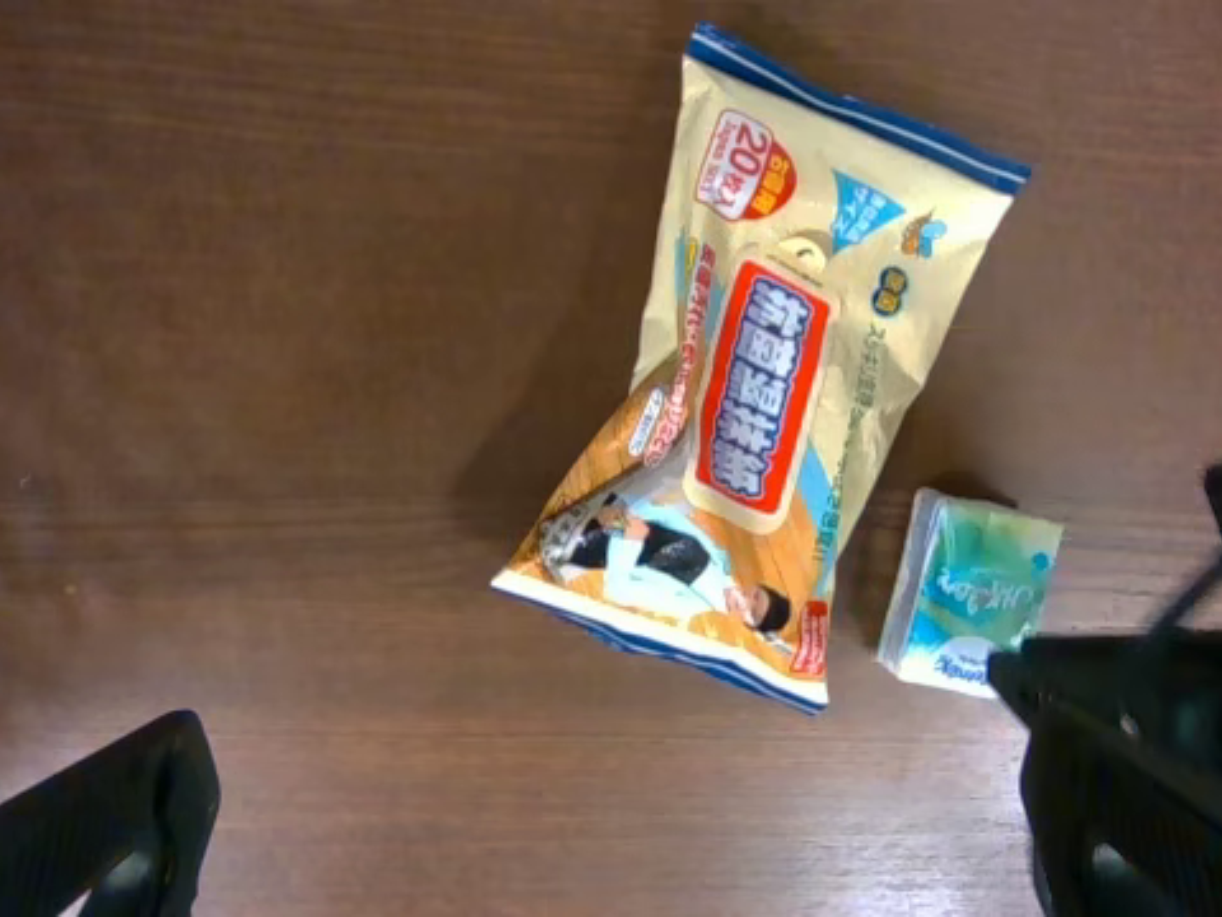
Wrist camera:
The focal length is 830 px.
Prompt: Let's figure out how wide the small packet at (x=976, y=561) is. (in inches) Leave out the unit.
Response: 2.2

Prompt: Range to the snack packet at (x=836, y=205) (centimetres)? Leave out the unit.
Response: 30.3

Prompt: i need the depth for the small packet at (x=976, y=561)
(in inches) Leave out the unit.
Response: 12.5

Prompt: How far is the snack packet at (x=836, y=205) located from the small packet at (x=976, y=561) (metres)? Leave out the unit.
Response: 0.146

